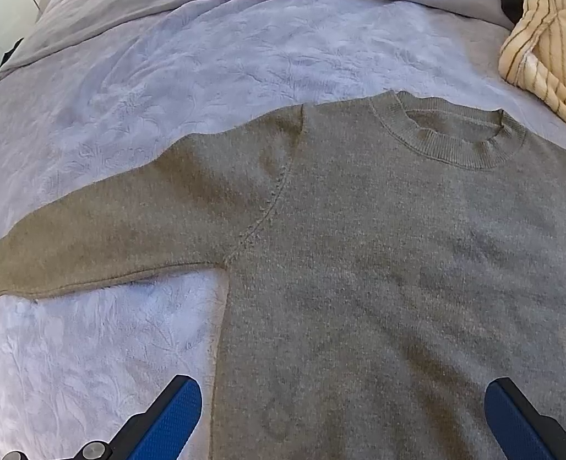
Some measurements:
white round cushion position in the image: White round cushion not found
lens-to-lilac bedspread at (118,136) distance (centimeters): 36.9
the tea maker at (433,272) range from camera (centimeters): Not in view
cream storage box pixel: Not in view
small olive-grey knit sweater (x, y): (393,291)
